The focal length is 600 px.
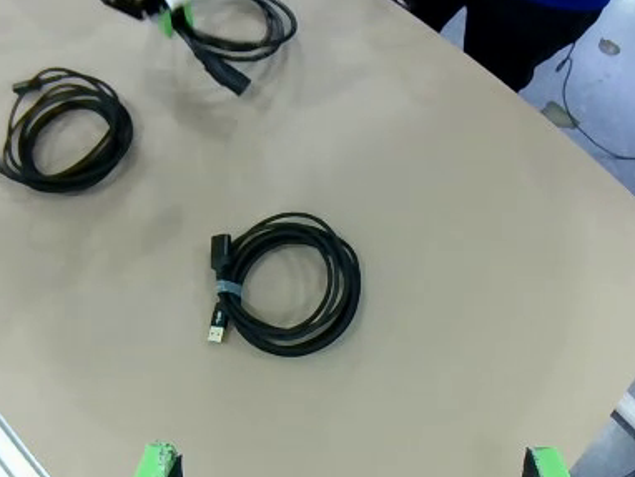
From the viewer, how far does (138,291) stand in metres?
0.52

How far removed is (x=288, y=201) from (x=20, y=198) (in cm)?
26.9

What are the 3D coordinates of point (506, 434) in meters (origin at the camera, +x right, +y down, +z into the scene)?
(0.165, 0.169, 0.488)

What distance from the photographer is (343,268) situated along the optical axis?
51.9 centimetres

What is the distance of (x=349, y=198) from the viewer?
569mm

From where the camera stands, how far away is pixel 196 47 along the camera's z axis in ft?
1.83

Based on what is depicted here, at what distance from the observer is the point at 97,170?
545 mm

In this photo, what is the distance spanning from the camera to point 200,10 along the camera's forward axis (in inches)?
25.92

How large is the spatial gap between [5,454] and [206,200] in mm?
371

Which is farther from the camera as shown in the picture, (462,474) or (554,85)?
(554,85)

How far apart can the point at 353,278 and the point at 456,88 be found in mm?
258

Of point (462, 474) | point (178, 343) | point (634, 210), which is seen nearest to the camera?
point (462, 474)

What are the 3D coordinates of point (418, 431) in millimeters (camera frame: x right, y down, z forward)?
(85, 162, 486)

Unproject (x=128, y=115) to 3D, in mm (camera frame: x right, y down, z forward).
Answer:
(-191, -128, 586)

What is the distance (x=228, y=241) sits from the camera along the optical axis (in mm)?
525

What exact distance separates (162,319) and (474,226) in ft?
0.99

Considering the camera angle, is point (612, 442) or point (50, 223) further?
point (612, 442)

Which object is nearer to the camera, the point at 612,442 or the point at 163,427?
the point at 163,427

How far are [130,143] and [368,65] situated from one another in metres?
0.26

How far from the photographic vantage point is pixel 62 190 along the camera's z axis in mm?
542

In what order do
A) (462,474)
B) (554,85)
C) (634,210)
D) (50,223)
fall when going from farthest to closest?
(554,85) → (634,210) → (50,223) → (462,474)

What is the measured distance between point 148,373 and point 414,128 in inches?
13.83

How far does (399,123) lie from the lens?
60.7 centimetres
